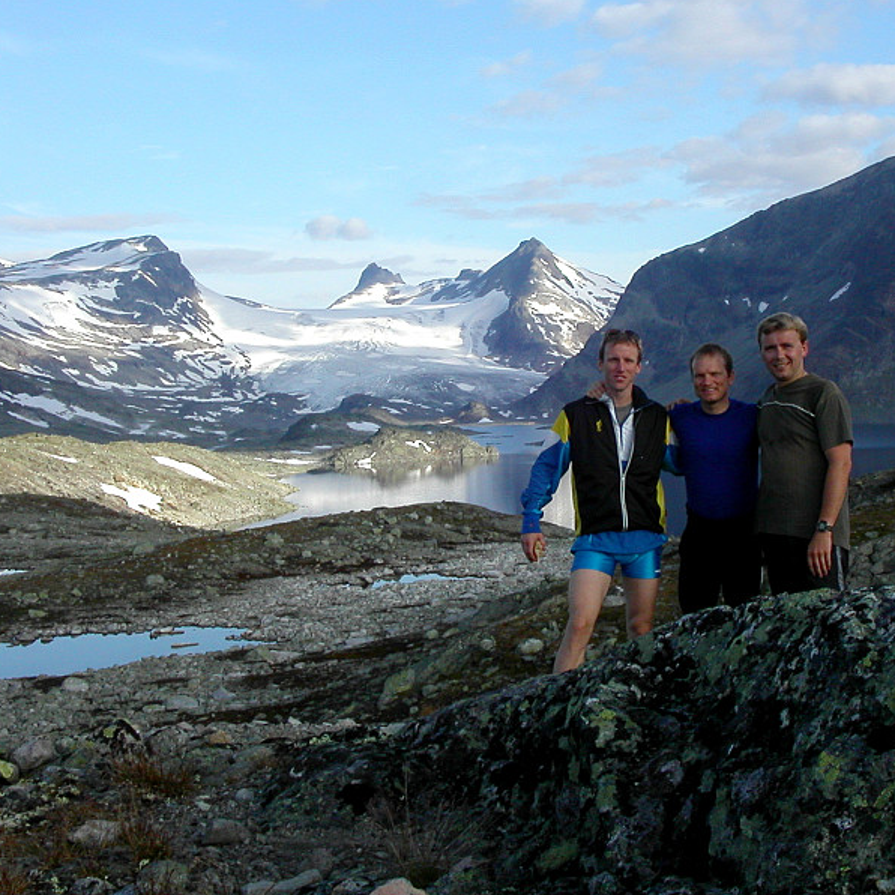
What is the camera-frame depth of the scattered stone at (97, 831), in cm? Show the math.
Edges: (68, 835), (120, 834)
Physical size parallel to the image plane ≈ 34.5 cm
Size in the image = √((120 − 68)² + (835 − 834)²) = 52 px
Focal length ≈ 1020 px
Depth = focal length × physical size ÷ size in the image = 1020 × 34.5 ÷ 52 = 676.7 cm
